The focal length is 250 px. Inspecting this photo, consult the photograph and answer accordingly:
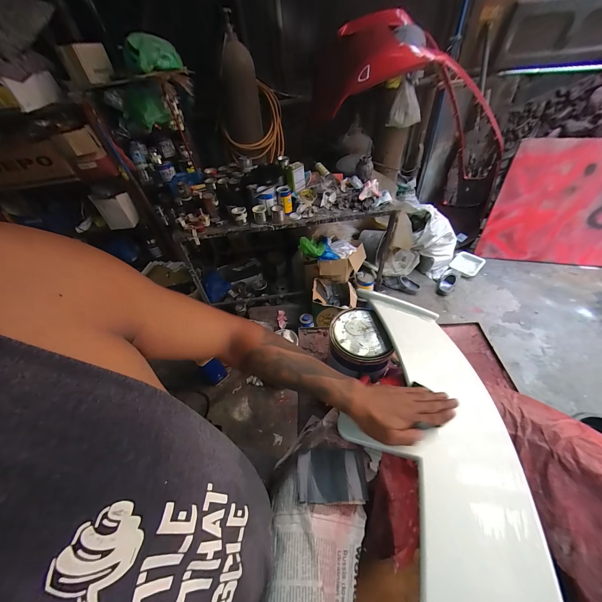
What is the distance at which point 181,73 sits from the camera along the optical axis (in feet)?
4.525

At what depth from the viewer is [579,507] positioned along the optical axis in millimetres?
393

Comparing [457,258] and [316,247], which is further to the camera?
[457,258]

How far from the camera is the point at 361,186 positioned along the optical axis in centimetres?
143.0

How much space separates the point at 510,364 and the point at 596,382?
408 mm

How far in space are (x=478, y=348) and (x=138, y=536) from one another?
3.034 ft

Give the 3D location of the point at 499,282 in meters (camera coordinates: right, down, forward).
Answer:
(1.505, -0.143, 1.919)

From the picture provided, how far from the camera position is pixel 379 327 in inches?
24.88

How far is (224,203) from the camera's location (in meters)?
1.338

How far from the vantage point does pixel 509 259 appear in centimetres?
206.8

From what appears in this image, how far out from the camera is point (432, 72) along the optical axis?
1562 mm

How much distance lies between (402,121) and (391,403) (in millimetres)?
1768

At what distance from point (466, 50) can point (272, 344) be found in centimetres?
233.9

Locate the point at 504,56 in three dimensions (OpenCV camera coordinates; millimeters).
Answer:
(1373, -1648, 1705)

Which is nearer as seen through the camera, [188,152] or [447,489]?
[447,489]

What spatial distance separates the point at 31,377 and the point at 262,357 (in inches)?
10.05

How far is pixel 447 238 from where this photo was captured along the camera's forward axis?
1.878 metres

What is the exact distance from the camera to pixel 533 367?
1.488m

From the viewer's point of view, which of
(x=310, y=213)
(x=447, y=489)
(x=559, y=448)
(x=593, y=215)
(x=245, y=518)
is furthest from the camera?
(x=593, y=215)

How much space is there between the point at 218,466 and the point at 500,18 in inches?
103.20

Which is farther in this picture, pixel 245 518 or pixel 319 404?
pixel 319 404

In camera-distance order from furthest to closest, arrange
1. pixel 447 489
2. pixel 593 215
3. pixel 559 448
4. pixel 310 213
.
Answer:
pixel 593 215 → pixel 310 213 → pixel 559 448 → pixel 447 489

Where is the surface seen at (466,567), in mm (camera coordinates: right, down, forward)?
(213, 342, 324)
